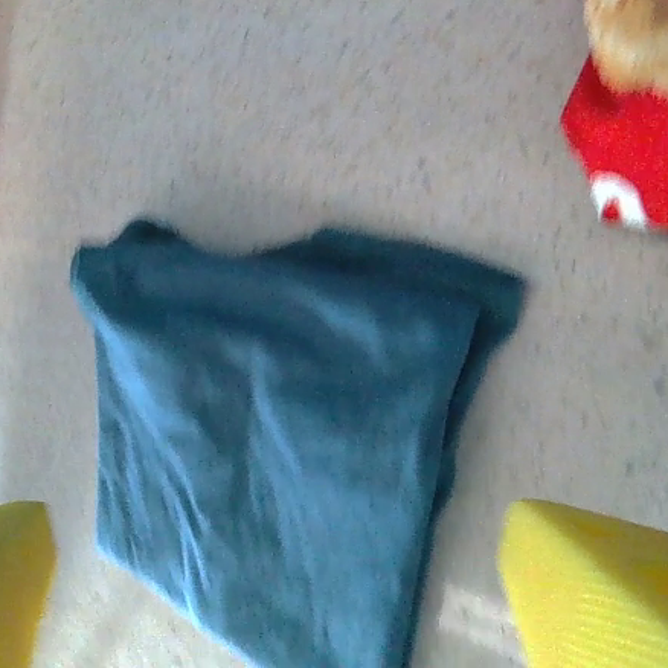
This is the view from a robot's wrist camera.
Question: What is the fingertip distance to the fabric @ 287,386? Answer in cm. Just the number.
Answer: 19.9

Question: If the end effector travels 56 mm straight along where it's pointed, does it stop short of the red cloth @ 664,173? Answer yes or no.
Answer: Yes.

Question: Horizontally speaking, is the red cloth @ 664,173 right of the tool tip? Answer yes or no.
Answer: Yes.

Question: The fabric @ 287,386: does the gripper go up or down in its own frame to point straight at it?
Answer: down

